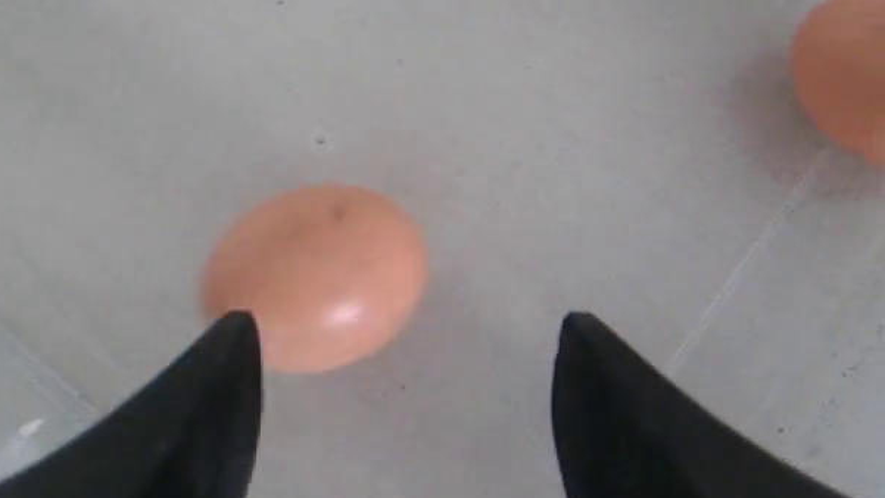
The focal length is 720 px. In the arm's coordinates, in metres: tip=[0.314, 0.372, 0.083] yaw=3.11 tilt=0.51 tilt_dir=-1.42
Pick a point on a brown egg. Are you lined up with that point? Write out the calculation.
Brown egg: pixel (840, 44)
Going straight down, the gripper lands at: (435, 330)
Error right in the picture ≈ 0.098 m
Error up in the picture ≈ 0.071 m
Picture right, in the arm's axes = (cos(yaw), sin(yaw)) = (cos(3.11), sin(3.11)) = (-1.000, 0.032)
Picture up, in the arm's axes = (-sin(yaw), cos(yaw)) = (-0.032, -1.000)
Move = error right × picture right + error up × picture up = 0.098 × (-1.000, 0.032) + 0.071 × (-0.032, -1.000) = (-0.100, -0.068) m
Goal = tip + move = (0.314, 0.372) + (-0.100, -0.068) = (0.214, 0.304) m
Length of the move = √((-0.100)² + (-0.068)²) = 0.121 m
Lined up (within 0.02 m)? 0.121 ≥ 0.02, so no
